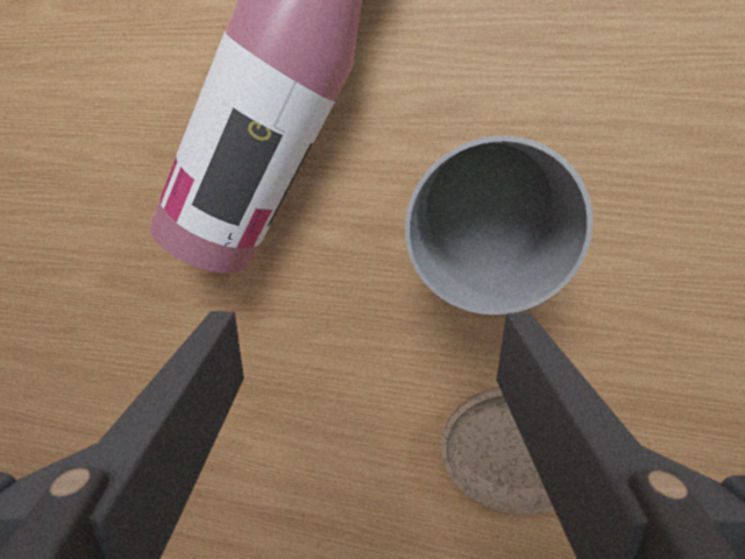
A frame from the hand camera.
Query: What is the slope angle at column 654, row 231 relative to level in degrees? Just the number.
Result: 0
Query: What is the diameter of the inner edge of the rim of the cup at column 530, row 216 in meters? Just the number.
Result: 0.056
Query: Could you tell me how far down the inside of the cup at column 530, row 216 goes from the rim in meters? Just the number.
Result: 0.058
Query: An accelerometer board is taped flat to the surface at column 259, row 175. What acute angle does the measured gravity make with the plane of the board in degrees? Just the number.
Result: 44
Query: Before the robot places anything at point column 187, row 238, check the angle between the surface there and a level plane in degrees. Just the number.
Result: 10
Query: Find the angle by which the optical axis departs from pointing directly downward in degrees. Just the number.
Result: 22
